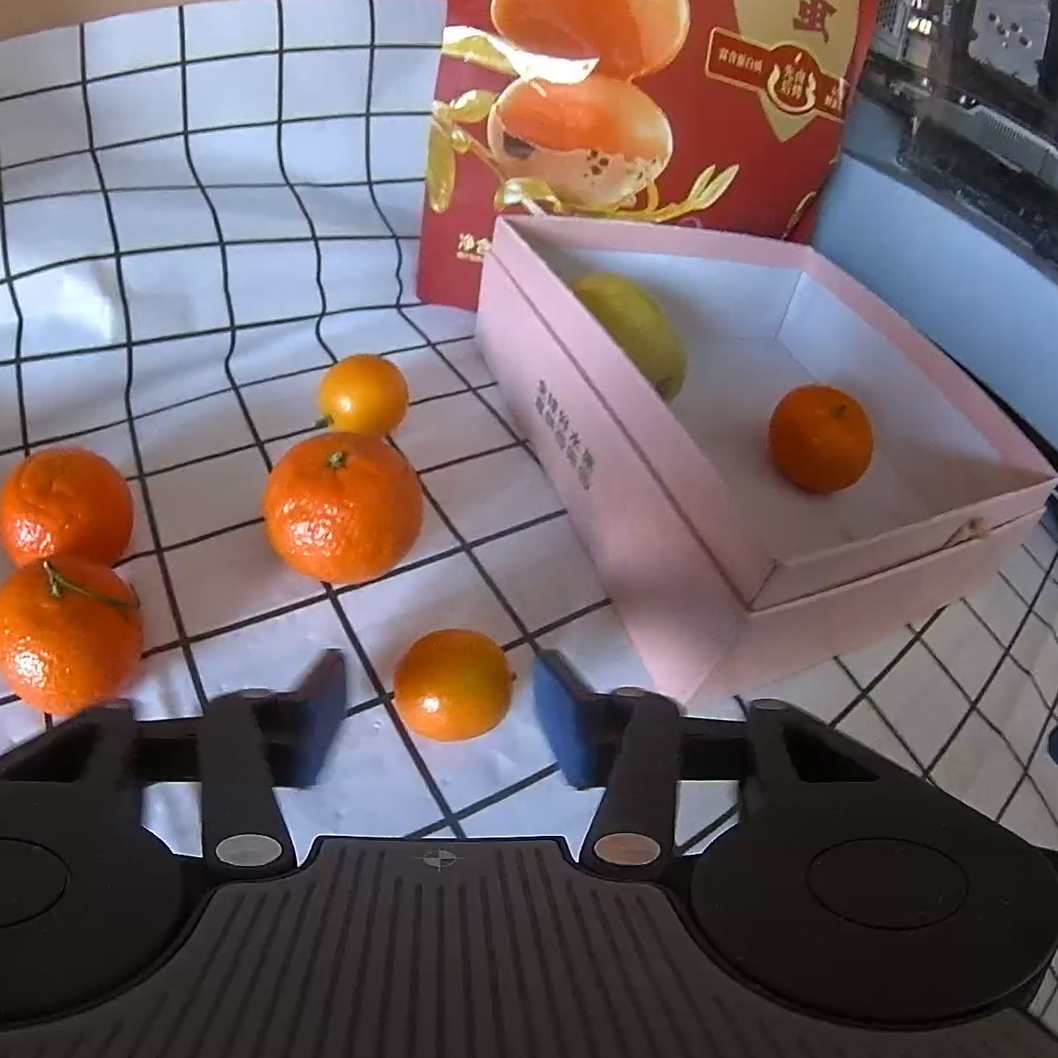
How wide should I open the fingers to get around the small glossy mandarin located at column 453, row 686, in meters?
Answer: 0.030
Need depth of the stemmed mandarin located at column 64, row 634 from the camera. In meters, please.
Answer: 0.138
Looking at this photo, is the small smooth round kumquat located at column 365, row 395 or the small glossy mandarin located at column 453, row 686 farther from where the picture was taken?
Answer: small smooth round kumquat
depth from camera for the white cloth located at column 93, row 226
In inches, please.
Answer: 8.6
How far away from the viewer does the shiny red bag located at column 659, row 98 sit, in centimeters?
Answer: 23.6
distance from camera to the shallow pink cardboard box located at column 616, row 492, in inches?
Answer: 7.5
